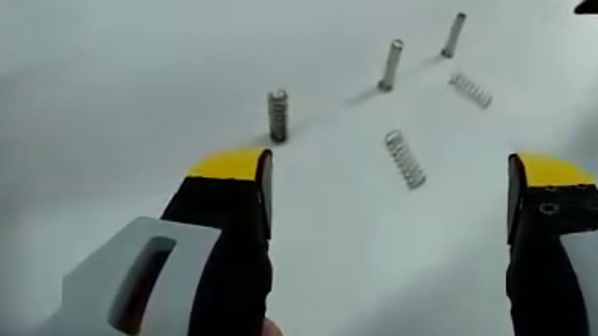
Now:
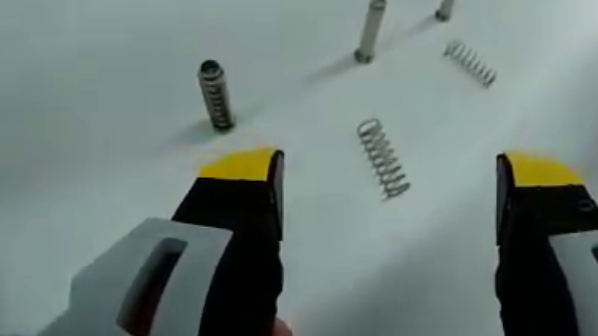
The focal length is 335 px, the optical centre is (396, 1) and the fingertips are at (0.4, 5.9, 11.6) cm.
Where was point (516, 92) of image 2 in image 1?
[512, 112]
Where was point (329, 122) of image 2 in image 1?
[359, 138]
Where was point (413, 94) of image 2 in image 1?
[426, 114]
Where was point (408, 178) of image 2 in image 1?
[425, 173]
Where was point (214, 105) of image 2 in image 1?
[277, 121]
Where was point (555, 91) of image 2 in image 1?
[545, 109]
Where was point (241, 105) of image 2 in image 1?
[293, 122]
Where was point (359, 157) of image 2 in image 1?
[386, 162]
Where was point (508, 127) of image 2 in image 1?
[505, 139]
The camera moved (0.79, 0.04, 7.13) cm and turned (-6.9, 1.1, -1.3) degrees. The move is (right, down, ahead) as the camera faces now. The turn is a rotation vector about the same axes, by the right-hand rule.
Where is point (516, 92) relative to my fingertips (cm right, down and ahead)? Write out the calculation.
Match in image 1: (512, 112)
Lens distortion: too large to triangulate
Estimated depth: about 27.7 cm
Right of the camera: about 10.6 cm
Down from the camera: about 8.1 cm
From the fingertips = (right, down, depth) - fingertips = (10.6, 8.1, 27.7) - (0.4, 5.9, 11.6) = (10.2, 2.2, 16.1) cm
Between the fingers? no
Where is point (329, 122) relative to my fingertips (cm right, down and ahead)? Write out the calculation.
Match in image 1: (359, 138)
Lens distortion: too large to triangulate
Estimated depth: about 21.5 cm
Right of the camera: about -4.6 cm
Down from the camera: about 8.2 cm
From the fingertips = (right, down, depth) - fingertips = (-4.6, 8.2, 21.5) - (0.4, 5.9, 11.6) = (-5.0, 2.3, 9.9) cm
Between the fingers? no
